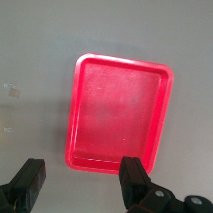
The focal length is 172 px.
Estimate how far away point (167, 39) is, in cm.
46.6
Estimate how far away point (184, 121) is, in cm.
51.2
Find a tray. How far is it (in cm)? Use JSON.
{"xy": [73, 111], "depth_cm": 46.8}
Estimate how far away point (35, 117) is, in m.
0.498
